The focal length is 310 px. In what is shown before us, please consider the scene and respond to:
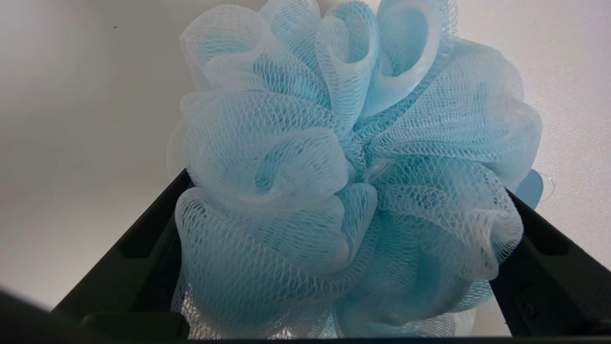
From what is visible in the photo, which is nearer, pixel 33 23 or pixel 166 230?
pixel 166 230

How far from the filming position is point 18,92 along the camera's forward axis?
164 millimetres

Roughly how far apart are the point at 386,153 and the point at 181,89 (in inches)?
4.87

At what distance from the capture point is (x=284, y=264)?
0.237 feet

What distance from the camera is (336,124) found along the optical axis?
8.3 centimetres

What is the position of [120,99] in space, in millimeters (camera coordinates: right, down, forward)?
(-98, -38, 165)

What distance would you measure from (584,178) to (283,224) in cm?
19.1

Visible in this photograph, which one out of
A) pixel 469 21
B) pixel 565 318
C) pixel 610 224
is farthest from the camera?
pixel 610 224

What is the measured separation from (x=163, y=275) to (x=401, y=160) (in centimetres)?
6.7

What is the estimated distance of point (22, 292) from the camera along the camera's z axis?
19.8cm

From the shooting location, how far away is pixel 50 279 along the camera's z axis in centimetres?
19.6

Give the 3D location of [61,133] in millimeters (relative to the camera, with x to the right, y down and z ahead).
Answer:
(-134, -20, 170)

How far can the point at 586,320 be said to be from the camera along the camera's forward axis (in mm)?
60

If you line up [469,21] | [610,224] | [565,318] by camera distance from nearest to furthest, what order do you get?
[565,318] → [469,21] → [610,224]

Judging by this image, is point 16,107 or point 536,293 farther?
point 16,107

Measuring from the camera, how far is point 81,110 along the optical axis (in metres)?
0.166

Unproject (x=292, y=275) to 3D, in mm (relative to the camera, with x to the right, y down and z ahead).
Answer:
(-2, 25, 72)

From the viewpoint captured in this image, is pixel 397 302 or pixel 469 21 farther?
pixel 469 21

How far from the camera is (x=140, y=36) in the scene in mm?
156

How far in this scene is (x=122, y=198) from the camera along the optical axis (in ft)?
0.590

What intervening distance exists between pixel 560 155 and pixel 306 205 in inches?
6.76

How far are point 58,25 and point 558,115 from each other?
0.265 m

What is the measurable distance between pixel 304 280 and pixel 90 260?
18.1cm
